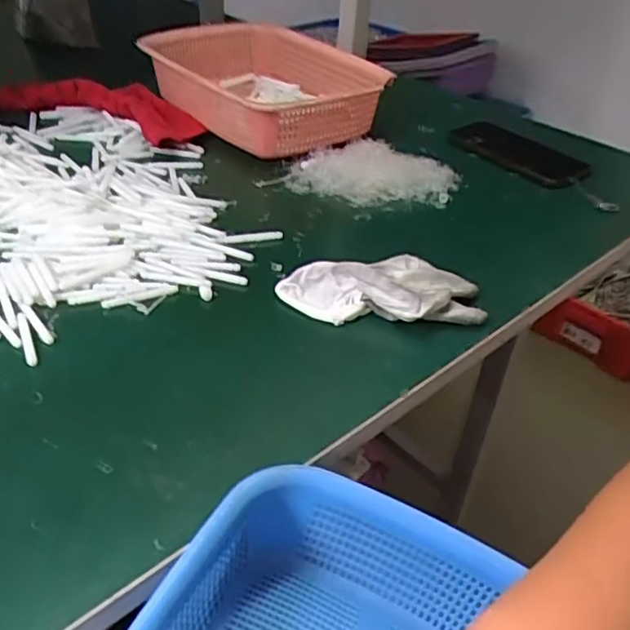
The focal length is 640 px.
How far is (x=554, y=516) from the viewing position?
169.7 centimetres

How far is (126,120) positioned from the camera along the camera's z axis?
2.437 ft

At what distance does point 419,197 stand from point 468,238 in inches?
2.51

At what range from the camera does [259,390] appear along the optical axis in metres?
0.423

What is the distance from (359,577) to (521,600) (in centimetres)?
12.2

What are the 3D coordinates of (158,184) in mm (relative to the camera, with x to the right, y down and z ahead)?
(-156, -131, 636)

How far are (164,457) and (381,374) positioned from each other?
15.8cm

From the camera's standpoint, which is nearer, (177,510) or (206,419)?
(177,510)

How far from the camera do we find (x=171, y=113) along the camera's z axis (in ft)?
2.452

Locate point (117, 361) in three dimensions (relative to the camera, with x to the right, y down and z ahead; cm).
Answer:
(-13.6, 3.2, 43.9)

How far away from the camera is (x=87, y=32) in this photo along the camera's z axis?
37.15 inches

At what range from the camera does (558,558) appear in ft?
1.032

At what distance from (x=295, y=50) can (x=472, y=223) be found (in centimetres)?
35.6

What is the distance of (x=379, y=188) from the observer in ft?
2.097

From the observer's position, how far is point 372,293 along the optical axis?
1.582ft

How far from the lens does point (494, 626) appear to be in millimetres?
282

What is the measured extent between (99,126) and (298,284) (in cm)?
38.4

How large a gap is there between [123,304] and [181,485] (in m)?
0.176

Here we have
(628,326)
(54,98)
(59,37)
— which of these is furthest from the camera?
(628,326)

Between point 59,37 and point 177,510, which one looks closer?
point 177,510

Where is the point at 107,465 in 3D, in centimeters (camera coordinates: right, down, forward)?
(-12.0, 8.7, 36.6)

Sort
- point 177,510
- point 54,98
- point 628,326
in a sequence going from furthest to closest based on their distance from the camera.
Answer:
point 628,326 → point 54,98 → point 177,510

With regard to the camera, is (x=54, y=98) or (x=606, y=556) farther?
(x=54, y=98)
